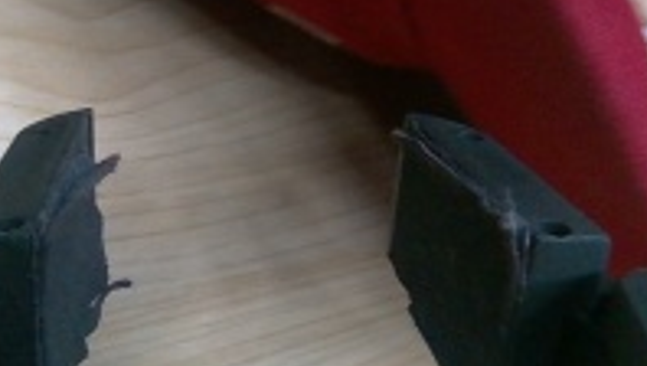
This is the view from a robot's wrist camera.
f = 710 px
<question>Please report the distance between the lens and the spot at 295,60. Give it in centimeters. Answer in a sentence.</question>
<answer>Relative to the camera, the spot at 295,60 sits at a depth of 20cm.</answer>
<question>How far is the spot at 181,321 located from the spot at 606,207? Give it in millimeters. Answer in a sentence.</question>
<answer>A straight line from the spot at 181,321 to the spot at 606,207 would be 80mm long.</answer>
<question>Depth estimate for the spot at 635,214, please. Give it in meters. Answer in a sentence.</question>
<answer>The depth of the spot at 635,214 is 0.12m.</answer>
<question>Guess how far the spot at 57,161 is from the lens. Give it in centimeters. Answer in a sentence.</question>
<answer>Along the camera's viewing axis, the spot at 57,161 is 8cm out.</answer>
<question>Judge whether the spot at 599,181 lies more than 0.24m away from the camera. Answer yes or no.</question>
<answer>no</answer>
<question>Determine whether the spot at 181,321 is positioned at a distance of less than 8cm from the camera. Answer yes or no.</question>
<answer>no</answer>
